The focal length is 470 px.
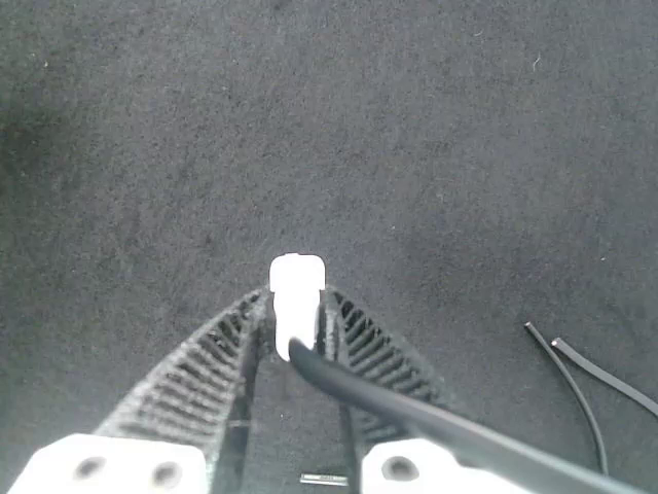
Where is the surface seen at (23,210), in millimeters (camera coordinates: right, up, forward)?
(-133, 13, 208)

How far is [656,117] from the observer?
227mm

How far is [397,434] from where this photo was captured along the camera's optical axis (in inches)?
3.31

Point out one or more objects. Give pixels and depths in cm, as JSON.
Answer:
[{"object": "small white plug", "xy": [297, 274], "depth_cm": 12.7}]

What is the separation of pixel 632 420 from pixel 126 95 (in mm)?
283

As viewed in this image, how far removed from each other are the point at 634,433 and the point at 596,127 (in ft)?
0.490

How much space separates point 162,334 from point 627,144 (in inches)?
9.34

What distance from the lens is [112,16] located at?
0.211m

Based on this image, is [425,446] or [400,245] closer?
[425,446]

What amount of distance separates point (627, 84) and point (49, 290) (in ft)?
0.941

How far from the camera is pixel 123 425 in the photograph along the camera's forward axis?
0.274 ft

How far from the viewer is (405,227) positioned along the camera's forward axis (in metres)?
0.219

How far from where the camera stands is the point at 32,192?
20.8 centimetres

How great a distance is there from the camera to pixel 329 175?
0.217 meters

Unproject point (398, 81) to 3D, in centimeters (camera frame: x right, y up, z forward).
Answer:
(3.5, 7.4, 21.9)

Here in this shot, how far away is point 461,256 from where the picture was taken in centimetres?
22.1

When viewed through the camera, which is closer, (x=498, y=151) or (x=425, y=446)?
(x=425, y=446)
